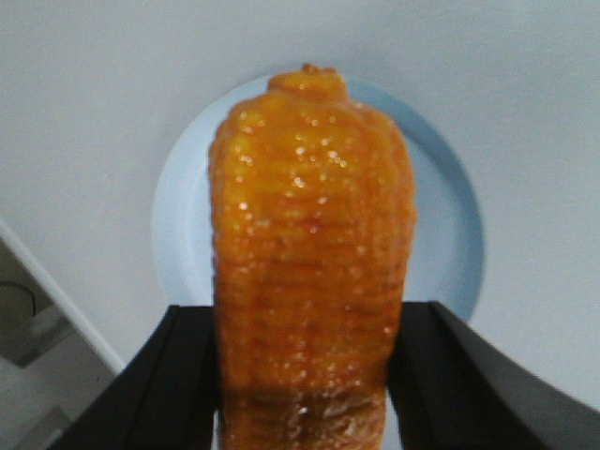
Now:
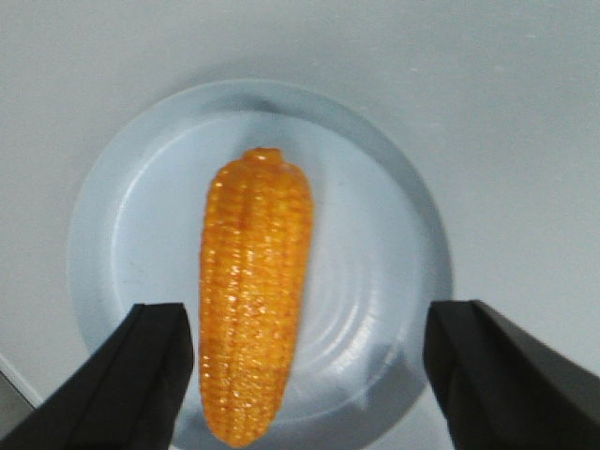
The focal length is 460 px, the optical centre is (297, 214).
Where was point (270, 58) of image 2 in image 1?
[330, 54]
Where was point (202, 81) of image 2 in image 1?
[273, 72]
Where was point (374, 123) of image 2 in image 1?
[415, 106]
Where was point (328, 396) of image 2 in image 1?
hidden
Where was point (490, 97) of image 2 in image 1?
[512, 86]
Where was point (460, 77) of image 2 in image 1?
[488, 69]
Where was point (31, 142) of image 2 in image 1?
[124, 123]
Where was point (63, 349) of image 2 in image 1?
[136, 302]
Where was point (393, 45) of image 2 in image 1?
[432, 44]
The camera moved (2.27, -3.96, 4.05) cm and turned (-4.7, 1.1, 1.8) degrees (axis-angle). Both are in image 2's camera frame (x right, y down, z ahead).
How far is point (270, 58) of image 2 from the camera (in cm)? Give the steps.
Match in image 1: (330, 54)
Lens distortion: small
Without the rotation = (330, 54) rotated by (4.7, -1.1, -1.8) degrees = (316, 10)
Shift in y = 10 − 58 = -48 px
Pixels from centre = 10 − 214 = -204 px
Depth = (focal length × move down − pixels from centre × move ahead) / shift = (460 × (-3.96) − (-204) × 4.05) / (-48) = (-1821.6 − (-826.2)) / (-48) = -995.4 / (-48) = 20.7 cm
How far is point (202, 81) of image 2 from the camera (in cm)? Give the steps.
Match in image 1: (273, 72)
Lens distortion: small
Without the rotation = (273, 72) rotated by (4.7, -1.1, -1.8) degrees = (258, 30)
Shift in x = 258 − 202 = 56 px
Pixels from centre = 258 − 297 = -39 px
Depth = (focal length × move right − pixels from centre × move ahead) / shift = (460 × 2.27 − (-39) × 4.05) / 56 = (1044.2 − (-157.95)) / 56 = 1202.15 / 56 = 21.5 cm
